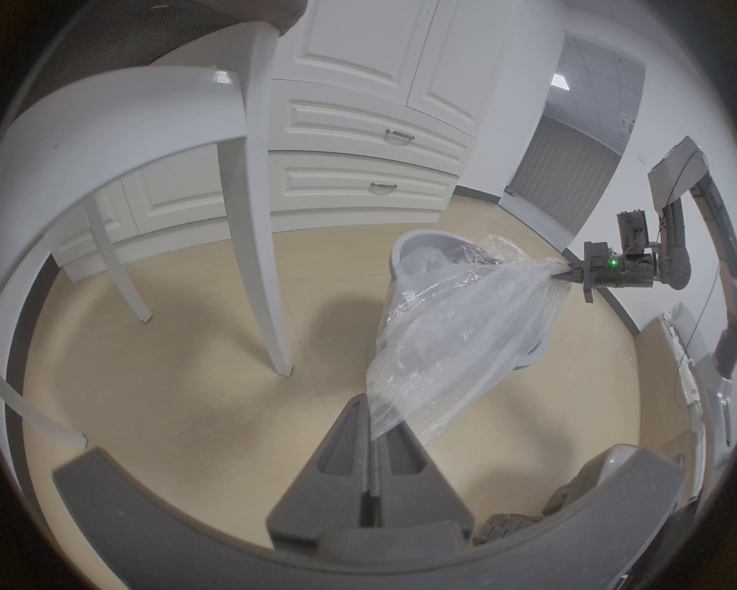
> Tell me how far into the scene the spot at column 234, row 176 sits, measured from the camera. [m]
Around 0.099 m.
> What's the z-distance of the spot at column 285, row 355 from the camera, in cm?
I'd estimate 28.0 cm.
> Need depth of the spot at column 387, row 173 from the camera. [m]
Estimated at 0.627 m.
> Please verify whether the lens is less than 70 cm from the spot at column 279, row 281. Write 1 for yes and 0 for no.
1
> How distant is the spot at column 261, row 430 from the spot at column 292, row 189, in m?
roughly 0.602 m
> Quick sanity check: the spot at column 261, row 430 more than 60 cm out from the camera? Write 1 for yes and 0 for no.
0
